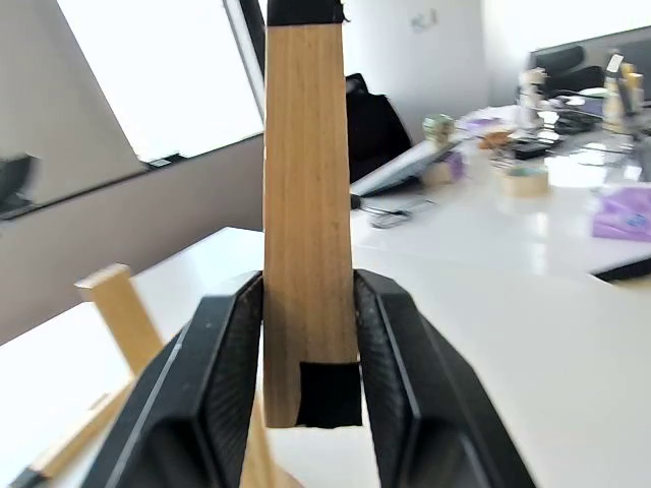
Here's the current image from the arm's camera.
1. What's the depth to the point at 362,278? Report lengths in cm.
8.9 centimeters
2. Work out how far the stick near 304,204 is from the camera's viewpoint. Report lengths in cm.
10.0 centimeters
3. Okay, how far behind the point at 370,294 does the point at 273,64 sit? Report lengths in cm.
2.9 centimeters
4. At what distance from the camera does the point at 329,404 appear? Report lengths in cm.
9.2 centimeters
5. Could you estimate how far the point at 372,318 is from the camera? Report lengths in cm.
7.4 centimeters
6. Where along the depth axis is the point at 298,177, counting from the camera? Report lengths in cm.
10.1 centimeters
